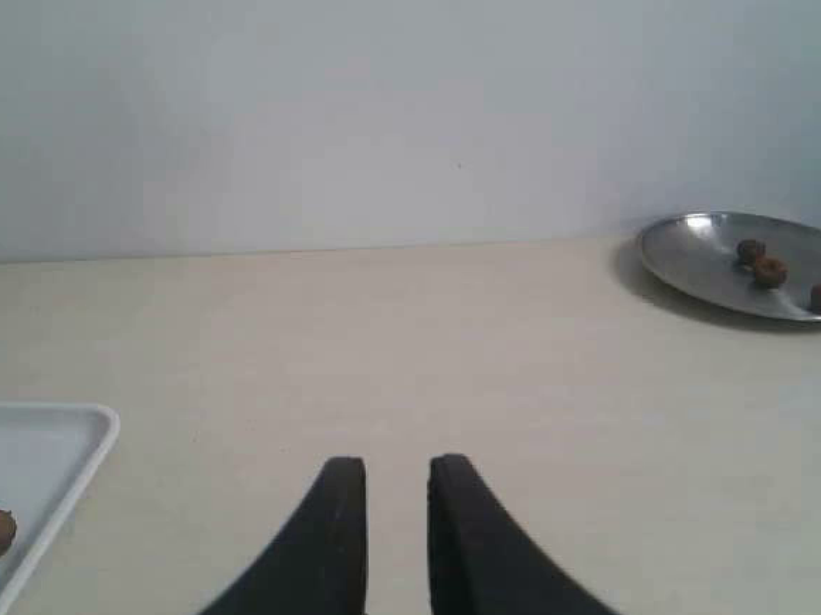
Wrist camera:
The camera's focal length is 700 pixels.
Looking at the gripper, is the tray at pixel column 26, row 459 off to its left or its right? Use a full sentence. Relative to the gripper, the tray at pixel column 26, row 459 is on the left.
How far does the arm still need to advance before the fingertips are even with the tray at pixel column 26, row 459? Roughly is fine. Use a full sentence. The approach-axis offset between the TCP and the tray at pixel column 26, row 459 is 27 cm.
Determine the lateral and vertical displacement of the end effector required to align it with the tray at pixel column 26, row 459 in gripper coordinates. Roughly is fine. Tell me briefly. Move 22 cm left and 16 cm down.
